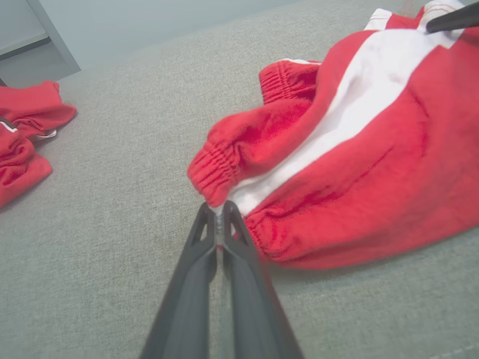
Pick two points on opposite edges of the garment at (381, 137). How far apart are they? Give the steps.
Actual span ≈ 12.4 cm
Edge pixels: (341, 40), (426, 244)
Span in the image = √((426 - 341)² + (244 - 40)²) = 221 px
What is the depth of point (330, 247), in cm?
11.1
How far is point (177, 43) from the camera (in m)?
0.34
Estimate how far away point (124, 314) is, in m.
0.14
